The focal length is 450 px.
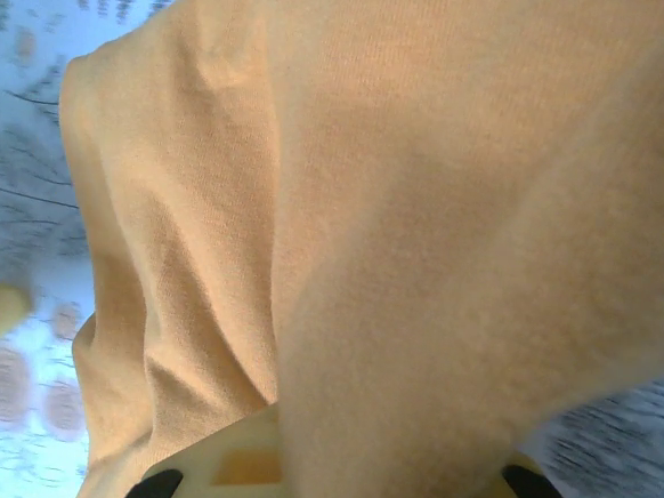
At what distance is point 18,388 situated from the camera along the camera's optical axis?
0.208 m

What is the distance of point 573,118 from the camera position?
0.071 metres

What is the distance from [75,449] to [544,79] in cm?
22.1

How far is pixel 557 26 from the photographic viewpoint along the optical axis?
0.073 metres

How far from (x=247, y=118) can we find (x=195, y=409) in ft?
0.231

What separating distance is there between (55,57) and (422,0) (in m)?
0.193

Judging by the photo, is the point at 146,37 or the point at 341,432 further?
the point at 146,37

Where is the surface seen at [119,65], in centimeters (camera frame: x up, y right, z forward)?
(4.7, -5.5, 11.3)

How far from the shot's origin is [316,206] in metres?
0.083

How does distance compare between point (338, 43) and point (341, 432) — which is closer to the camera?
point (341, 432)

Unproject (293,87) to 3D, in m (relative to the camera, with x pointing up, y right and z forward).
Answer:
(0.033, -0.008, 0.089)

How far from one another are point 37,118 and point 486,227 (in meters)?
0.219

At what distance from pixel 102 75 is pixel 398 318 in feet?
0.341

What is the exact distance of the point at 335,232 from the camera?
0.079 meters

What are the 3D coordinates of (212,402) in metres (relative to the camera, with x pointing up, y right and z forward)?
(-0.036, -0.028, 0.106)

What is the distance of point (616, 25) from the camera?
7.2 centimetres

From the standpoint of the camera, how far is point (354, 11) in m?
0.083

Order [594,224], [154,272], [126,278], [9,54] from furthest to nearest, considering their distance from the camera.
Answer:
1. [9,54]
2. [126,278]
3. [154,272]
4. [594,224]

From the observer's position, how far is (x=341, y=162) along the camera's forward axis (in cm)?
8.3

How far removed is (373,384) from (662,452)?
9.5 centimetres

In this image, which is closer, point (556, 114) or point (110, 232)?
point (556, 114)

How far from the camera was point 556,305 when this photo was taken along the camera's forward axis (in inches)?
2.37

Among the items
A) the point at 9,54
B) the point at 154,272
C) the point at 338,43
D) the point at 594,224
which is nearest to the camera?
the point at 594,224
